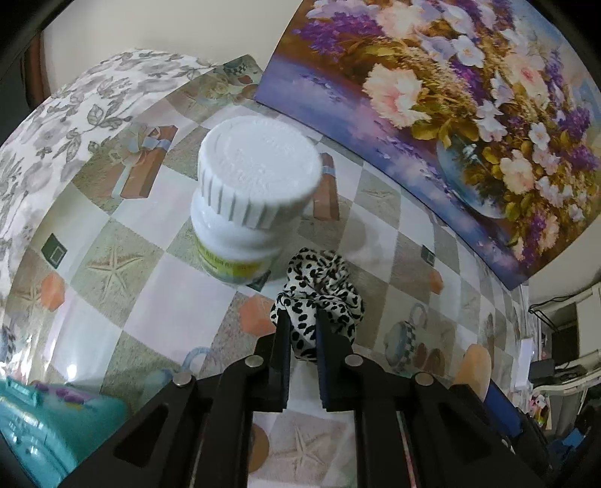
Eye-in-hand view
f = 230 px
For this image, determine the depth of the point at x=244, y=215. -> roughly 8.0 cm
Which of the two, the point at x=275, y=93 or the point at x=444, y=223, is further from the camera? -> the point at x=444, y=223
What is the distance between the camera and the point at x=400, y=242? -> roughly 23.7 cm
The point at x=476, y=222 or the point at x=349, y=296, farther from camera? -> the point at x=476, y=222
